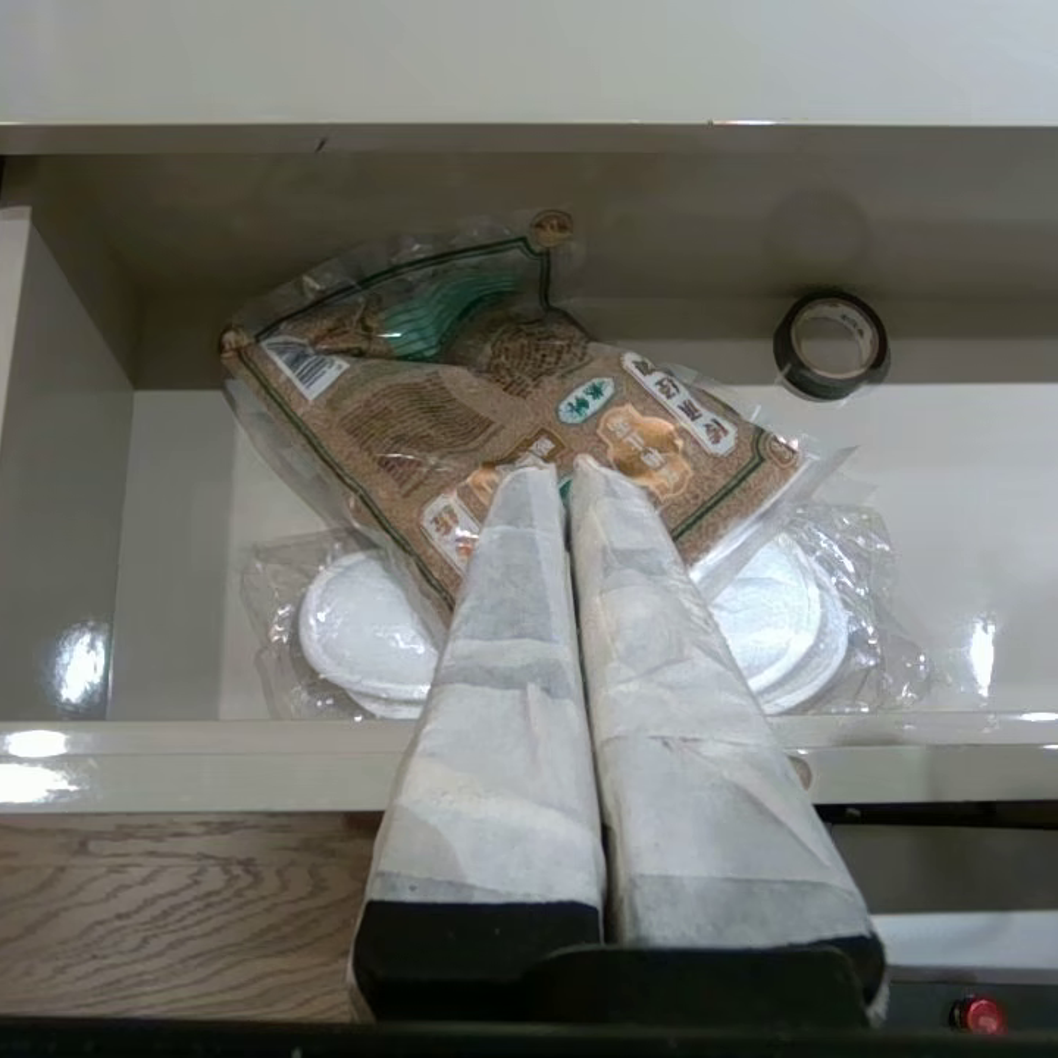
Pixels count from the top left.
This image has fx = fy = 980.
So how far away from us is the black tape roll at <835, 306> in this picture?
60.5 cm
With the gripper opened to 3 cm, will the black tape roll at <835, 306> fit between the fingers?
no
